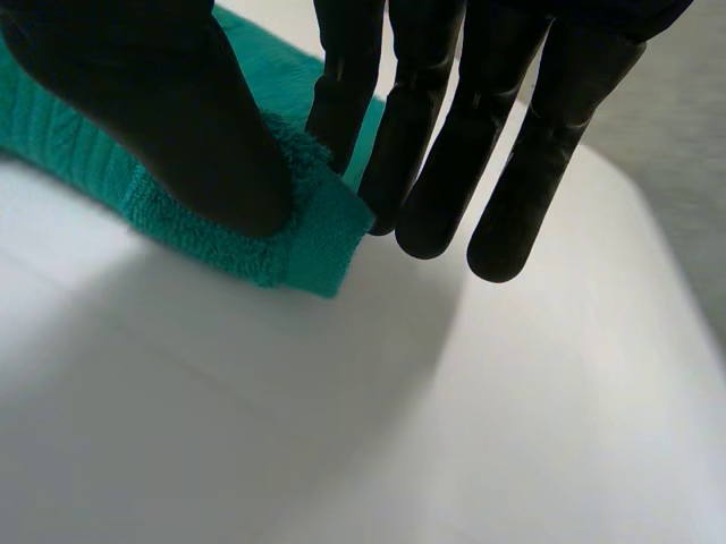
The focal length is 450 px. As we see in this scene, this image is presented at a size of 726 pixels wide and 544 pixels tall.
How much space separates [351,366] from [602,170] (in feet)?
1.410

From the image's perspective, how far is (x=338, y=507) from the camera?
144 mm

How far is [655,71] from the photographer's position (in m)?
0.493

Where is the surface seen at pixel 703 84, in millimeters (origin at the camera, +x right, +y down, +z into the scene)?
(378, -202, 486)

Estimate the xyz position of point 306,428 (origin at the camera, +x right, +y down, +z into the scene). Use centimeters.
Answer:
(-1.8, 5.6, 15.6)

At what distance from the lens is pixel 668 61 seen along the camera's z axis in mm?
484

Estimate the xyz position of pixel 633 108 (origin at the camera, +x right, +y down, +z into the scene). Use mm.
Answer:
(321, -188, 518)

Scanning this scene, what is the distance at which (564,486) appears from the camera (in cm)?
19.5

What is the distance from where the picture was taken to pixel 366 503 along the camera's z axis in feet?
0.490

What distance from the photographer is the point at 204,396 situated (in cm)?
14.5

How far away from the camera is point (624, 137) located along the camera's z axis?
538 millimetres

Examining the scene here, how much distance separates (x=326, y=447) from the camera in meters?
0.154

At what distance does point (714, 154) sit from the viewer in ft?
1.700
